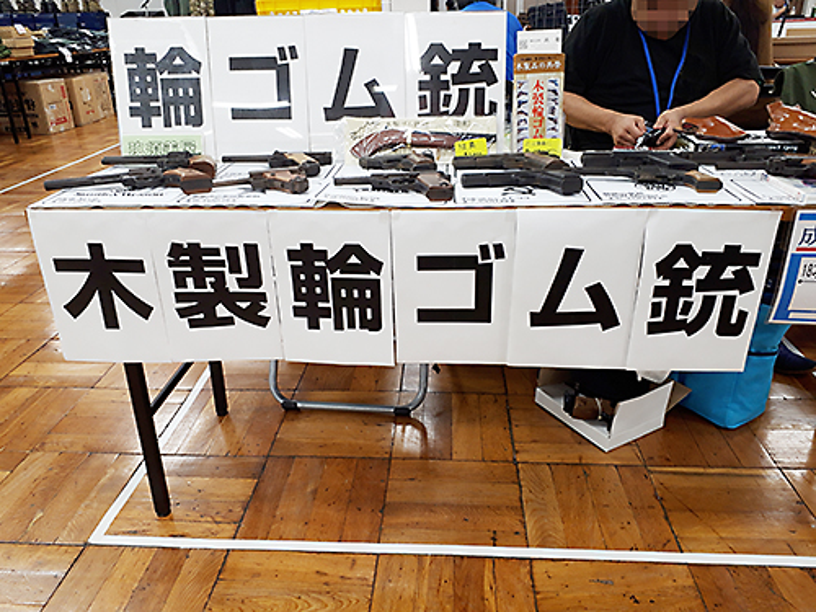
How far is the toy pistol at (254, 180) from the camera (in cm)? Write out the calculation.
Opposite edges: (213, 181), (308, 186)
True span ~ 17.7 cm
Apparent span = sqrt((308 - 213)**2 + (186 - 181)**2) = 95 px
Focal length ~ 640 px
Distance from the camera = focal length * true span / apparent span = 640 * 17.7 / 95 = 119.2 cm
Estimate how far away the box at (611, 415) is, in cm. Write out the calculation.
Opposite edges: (535, 391), (688, 393)
True span ~ 41.2 cm
Apparent span = sqrt((688 - 535)**2 + (393 - 391)**2) = 153 px
Distance from the camera = focal length * true span / apparent span = 640 * 41.2 / 153 = 172.3 cm
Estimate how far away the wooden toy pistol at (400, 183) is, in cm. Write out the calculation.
Opposite edges: (335, 185), (453, 185)
True span ~ 21.2 cm
Apparent span = 453 - 335 = 118 px
Distance from the camera = focal length * true span / apparent span = 640 * 21.2 / 118 = 115.0 cm
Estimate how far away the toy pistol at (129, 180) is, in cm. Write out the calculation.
Opposite edges: (46, 181), (213, 184)
True span ~ 31.0 cm
Apparent span = sqrt((213 - 46)**2 + (184 - 181)**2) = 167 px
Distance from the camera = focal length * true span / apparent span = 640 * 31.0 / 167 = 118.8 cm
